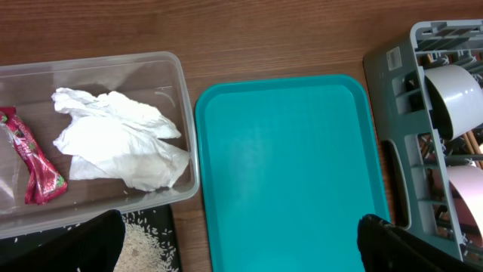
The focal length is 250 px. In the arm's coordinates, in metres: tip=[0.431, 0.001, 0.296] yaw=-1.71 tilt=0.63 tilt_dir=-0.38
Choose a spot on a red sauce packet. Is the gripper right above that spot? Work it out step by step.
Red sauce packet: at (47, 183)
Spot straight below the gripper: (209, 186)
Offset right in the image ≈ -0.222 m
Offset up in the image ≈ 0.003 m
Image right, in the arm's axes = (cos(yaw), sin(yaw)) = (cos(-1.71), sin(-1.71)) = (-0.139, -0.990)
Image up, in the arm's axes = (-sin(yaw), cos(yaw)) = (0.990, -0.139)
Move = offset right × image right + offset up × image up = -0.222 × (-0.139, -0.990) + 0.003 × (0.990, -0.139) = (0.034, 0.219) m
Target = tip + move = (0.431, 0.001) + (0.034, 0.219) = (0.465, 0.220) m
Length of the move = √(0.034² + 0.219²) = 0.222 m
Lined up (within 0.02 m)? 0.222 ≥ 0.02, so no
